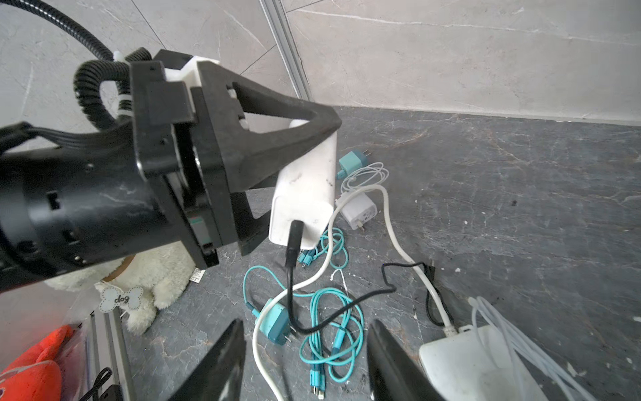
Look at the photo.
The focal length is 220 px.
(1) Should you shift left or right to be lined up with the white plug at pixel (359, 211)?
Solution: right
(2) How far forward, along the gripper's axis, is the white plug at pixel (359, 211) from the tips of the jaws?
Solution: 25.4 cm
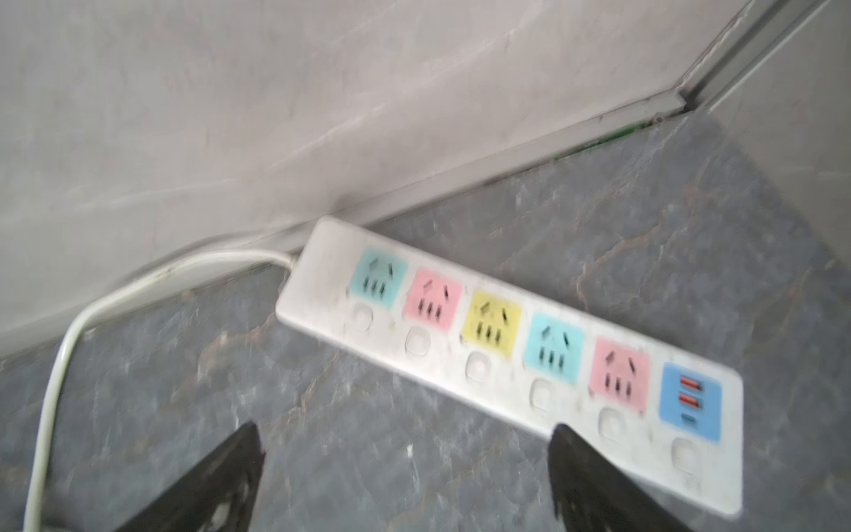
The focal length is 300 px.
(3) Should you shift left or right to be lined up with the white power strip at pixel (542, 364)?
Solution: right
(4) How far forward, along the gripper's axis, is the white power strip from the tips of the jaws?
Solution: 8.6 cm
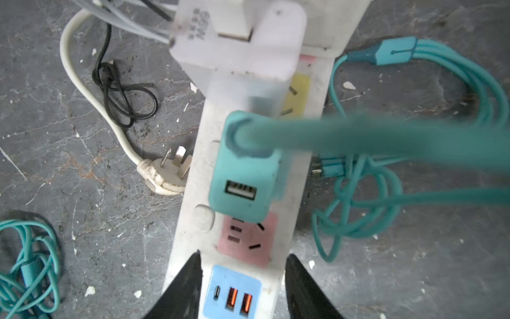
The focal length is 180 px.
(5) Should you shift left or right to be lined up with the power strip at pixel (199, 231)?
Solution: left
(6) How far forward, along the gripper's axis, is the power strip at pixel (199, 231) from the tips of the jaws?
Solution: 2.5 cm
